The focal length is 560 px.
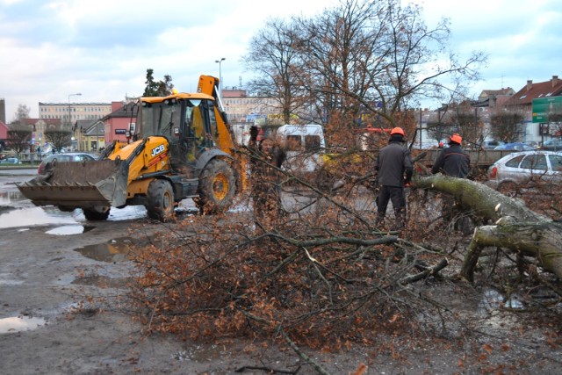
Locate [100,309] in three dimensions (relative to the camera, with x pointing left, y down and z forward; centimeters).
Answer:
(172, 117, 530)

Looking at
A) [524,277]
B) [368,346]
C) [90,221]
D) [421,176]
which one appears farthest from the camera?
[90,221]

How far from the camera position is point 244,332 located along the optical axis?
4691mm

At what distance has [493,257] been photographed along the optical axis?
558 cm

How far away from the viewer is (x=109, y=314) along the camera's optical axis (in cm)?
539

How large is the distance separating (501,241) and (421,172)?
3473mm

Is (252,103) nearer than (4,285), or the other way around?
(4,285)

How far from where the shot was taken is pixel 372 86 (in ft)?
36.0

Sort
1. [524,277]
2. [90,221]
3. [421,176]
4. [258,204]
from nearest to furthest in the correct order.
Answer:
[524,277] → [258,204] → [421,176] → [90,221]

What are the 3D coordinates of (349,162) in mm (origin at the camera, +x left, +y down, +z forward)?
(-1069, -381, 8609)

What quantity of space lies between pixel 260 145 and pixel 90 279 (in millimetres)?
3205

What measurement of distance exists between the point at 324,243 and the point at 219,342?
46.8 inches

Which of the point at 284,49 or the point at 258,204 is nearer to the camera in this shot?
the point at 258,204

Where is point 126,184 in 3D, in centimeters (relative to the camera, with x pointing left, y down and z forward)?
(291, -5, 1048)

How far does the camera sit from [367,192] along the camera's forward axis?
816cm

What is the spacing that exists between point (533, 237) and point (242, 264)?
251 centimetres

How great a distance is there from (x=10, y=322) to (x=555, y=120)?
130ft

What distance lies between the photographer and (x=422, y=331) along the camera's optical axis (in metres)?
4.67

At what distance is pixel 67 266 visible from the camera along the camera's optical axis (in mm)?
7633

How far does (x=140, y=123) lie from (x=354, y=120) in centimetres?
487

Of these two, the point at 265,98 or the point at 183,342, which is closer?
the point at 183,342

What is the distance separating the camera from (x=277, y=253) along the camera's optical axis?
5090 mm

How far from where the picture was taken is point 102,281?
675 cm
